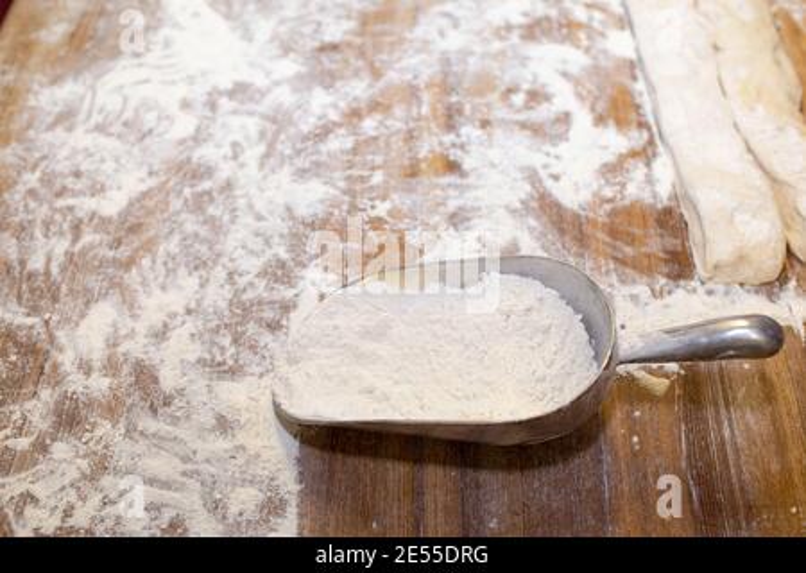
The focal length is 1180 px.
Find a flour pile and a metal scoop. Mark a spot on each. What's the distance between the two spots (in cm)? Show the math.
Flour pile: at (439, 357), depth ~ 70.3 cm
Metal scoop: at (602, 346), depth ~ 69.2 cm
Gap in the image plane ~ 9.6 cm
Depth gap = 70.3 - 69.2 = 1.1 cm
Distance = sqrt(gap in the image plane**2 + depth gap**2) = sqrt(9.6**2 + 1.1**2) = 9.7 cm
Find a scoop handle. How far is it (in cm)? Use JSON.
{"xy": [710, 341], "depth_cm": 66.8}
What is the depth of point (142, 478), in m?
0.708
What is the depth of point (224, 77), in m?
0.932
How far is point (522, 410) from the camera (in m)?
0.674
